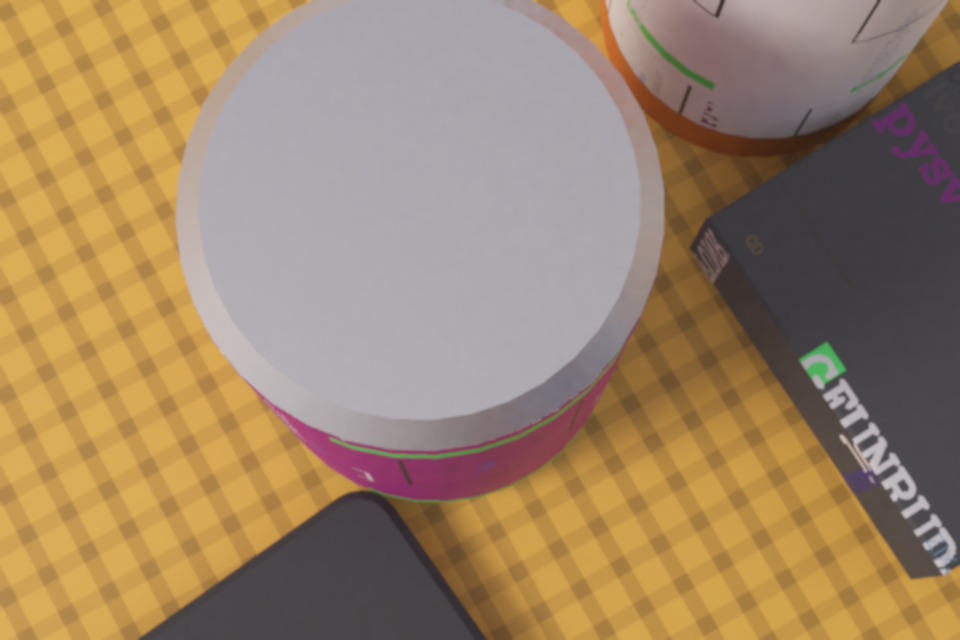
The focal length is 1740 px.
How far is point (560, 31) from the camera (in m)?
0.266
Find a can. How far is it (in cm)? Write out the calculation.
Pixel: (422, 235)
Endpoints: (179, 251), (660, 251)
Size in pixels = 660 - 179 = 481 px
Real size ~ 7.2 cm
Depth = focal length * real size / size in pixels = 1740 * 7.2 / 481 = 26.0 cm
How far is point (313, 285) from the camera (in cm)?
25.7
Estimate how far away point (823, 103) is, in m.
0.339
